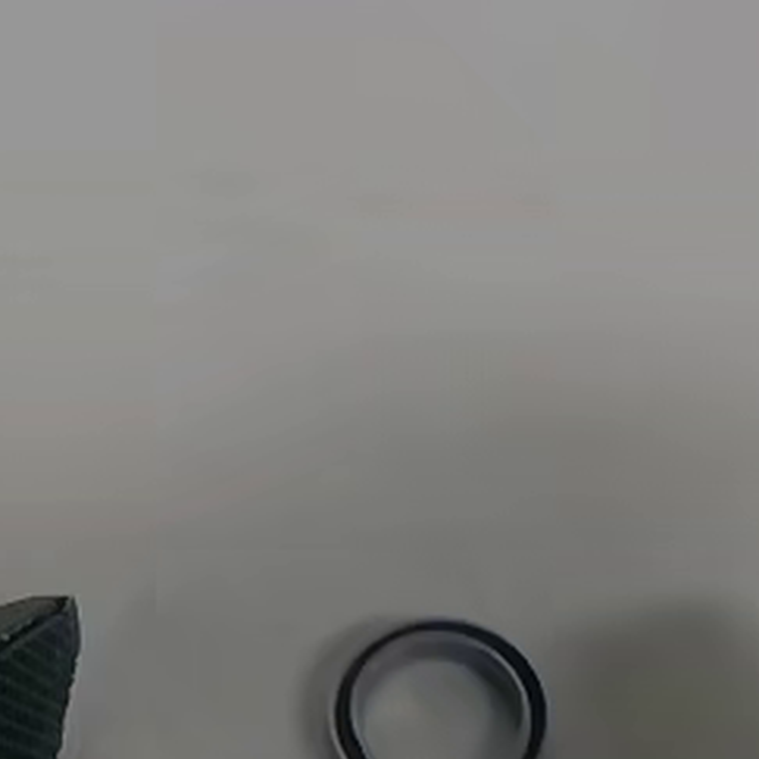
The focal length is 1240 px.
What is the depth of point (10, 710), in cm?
8.5
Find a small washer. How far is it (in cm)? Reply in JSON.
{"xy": [463, 641], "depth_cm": 11.0}
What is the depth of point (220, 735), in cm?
10.7
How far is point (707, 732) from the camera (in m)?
0.106
